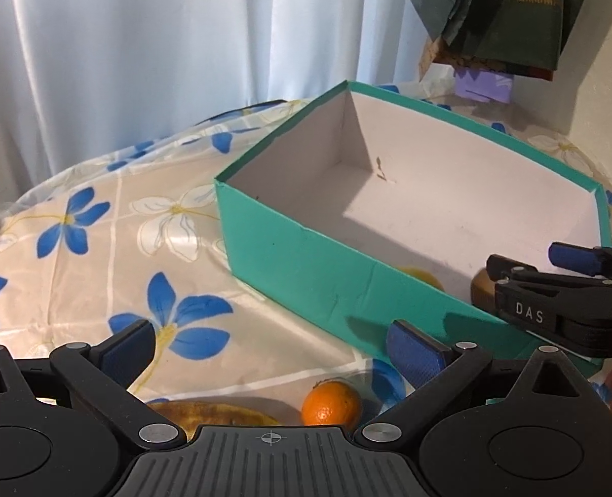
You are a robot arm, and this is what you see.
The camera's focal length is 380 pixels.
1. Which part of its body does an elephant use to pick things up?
An elephant uses its trunk to pick things up.
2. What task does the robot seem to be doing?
Putting fruit into a box
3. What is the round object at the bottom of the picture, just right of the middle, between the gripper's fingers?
It is a small orange fruit, like a mandarin.
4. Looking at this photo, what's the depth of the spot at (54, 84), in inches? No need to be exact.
14 inches
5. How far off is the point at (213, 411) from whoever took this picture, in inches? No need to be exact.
9 inches
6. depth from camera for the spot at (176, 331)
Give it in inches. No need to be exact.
12 inches
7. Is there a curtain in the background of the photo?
Yes, a pale curtain hangs behind the table.
